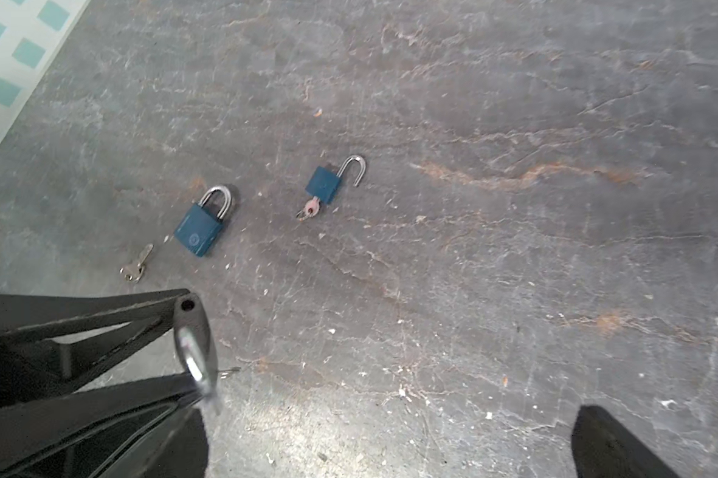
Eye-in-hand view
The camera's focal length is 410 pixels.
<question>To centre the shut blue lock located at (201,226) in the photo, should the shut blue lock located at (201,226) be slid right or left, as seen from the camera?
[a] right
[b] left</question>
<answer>a</answer>
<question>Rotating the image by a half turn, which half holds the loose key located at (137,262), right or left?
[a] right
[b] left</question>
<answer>a</answer>
